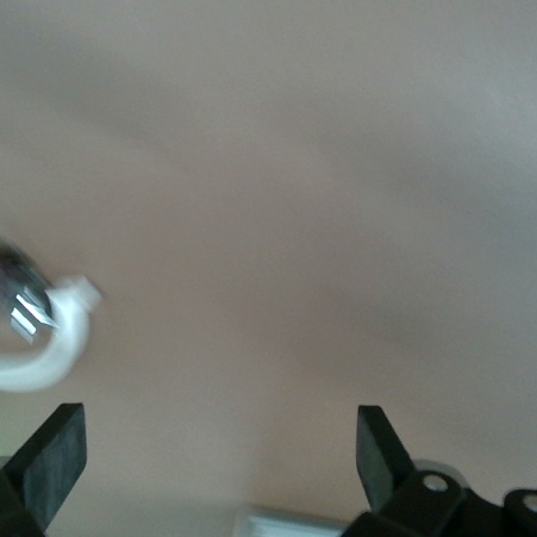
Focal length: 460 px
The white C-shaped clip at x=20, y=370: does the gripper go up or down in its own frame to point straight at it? Down.
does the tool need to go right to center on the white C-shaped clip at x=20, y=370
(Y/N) N.
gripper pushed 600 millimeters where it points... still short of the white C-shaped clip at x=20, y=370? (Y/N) N.
